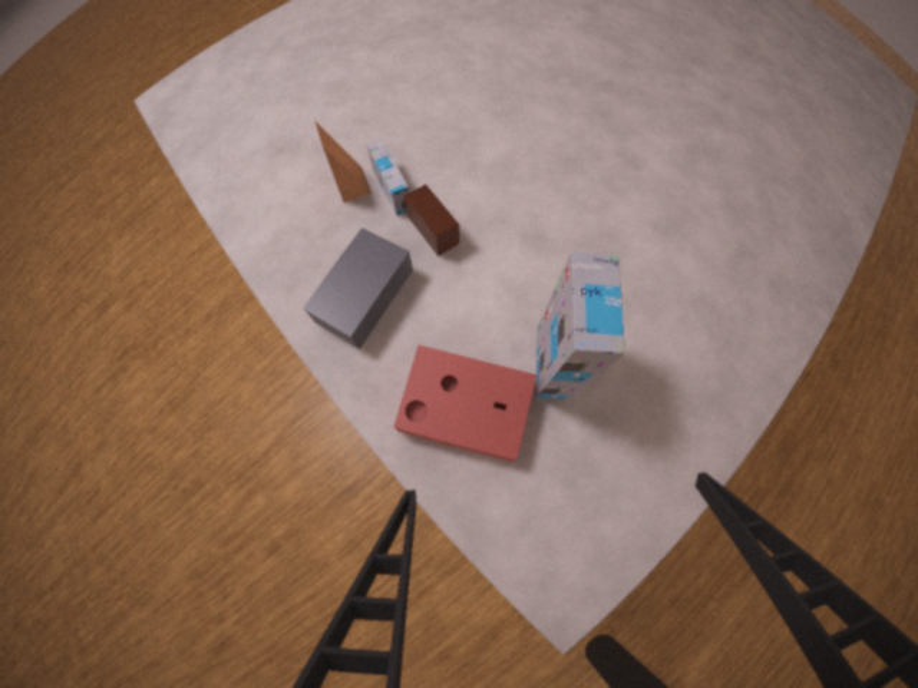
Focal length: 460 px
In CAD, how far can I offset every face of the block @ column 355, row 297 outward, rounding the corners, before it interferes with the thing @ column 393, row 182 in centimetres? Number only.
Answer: 5.2
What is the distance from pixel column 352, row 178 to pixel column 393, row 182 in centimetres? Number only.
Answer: 5.6
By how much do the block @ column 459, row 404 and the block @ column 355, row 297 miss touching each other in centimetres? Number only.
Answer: 6.0
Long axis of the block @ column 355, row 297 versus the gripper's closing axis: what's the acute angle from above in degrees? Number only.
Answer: 59
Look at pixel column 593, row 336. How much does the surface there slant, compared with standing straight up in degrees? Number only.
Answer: 90
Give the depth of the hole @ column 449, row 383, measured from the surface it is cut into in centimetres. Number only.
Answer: 1.6
